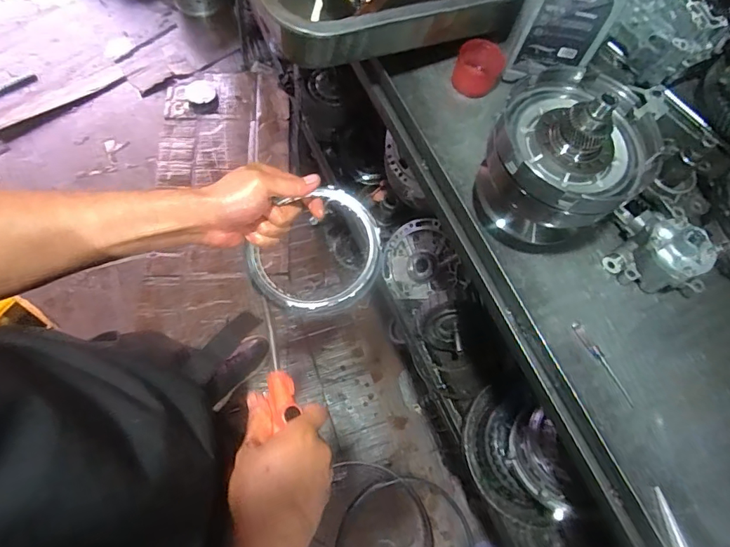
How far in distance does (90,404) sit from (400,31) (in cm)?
56.0

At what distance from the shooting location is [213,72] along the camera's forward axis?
1.81 meters

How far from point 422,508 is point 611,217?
974 millimetres

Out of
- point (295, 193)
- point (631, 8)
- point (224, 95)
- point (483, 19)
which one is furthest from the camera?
point (224, 95)

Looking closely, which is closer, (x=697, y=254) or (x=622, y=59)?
(x=697, y=254)

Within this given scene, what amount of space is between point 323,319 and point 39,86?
143.6 cm

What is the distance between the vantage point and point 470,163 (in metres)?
0.67

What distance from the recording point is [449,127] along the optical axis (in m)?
0.69

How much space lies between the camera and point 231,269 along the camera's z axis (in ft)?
4.95

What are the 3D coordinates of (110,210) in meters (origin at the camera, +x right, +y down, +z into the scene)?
(-0.224, -0.056, 0.411)

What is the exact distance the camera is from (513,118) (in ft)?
1.75

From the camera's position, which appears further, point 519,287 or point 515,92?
point 519,287

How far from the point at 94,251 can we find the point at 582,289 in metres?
0.57

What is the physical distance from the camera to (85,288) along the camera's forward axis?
4.768 ft

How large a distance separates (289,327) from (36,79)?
140.9 centimetres

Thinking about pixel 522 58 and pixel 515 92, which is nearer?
pixel 515 92

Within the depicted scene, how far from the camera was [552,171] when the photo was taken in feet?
1.69

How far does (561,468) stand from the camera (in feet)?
2.32

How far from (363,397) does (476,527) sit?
46.3 centimetres

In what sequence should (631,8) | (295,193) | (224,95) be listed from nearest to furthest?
1. (295,193)
2. (631,8)
3. (224,95)

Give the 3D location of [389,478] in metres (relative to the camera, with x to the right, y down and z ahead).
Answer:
(0.069, 0.581, 1.323)

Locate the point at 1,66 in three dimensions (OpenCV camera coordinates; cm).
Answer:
(-141.8, -80.8, 182.0)

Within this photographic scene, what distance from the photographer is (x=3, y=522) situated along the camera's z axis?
20.9cm
